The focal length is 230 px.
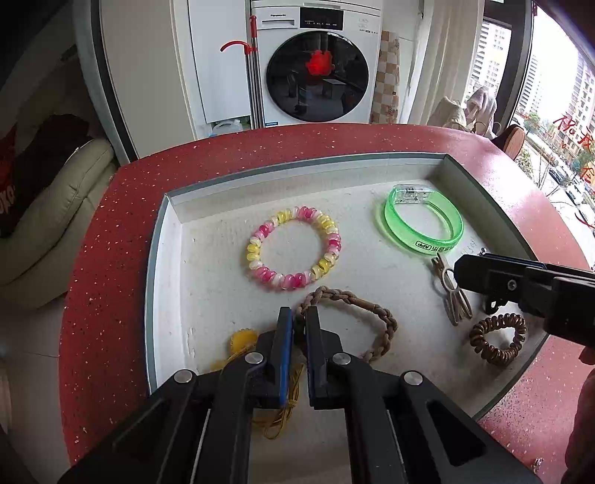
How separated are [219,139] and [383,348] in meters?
0.321

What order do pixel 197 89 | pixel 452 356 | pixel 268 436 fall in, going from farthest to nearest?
pixel 197 89
pixel 452 356
pixel 268 436

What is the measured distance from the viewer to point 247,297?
0.146 m

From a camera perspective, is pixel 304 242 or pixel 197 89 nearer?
pixel 304 242

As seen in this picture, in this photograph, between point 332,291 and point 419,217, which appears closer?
point 332,291

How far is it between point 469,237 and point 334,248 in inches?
5.49

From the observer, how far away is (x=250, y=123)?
3.357ft

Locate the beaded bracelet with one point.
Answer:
[294,248]

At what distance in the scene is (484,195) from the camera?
6.74 inches

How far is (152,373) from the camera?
3.36 inches

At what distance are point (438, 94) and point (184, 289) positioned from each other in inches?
49.36

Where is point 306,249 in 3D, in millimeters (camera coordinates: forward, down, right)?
(165, -4, 5)

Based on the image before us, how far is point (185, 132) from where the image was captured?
2.231 ft

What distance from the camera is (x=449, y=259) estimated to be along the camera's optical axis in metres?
0.160

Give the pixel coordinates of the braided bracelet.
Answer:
(357,317)

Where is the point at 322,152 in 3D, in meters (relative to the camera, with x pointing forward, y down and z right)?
(0.256, -0.122, 0.026)

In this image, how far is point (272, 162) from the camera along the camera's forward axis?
0.241 meters

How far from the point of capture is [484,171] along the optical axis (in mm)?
263

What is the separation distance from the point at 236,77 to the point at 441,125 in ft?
2.941
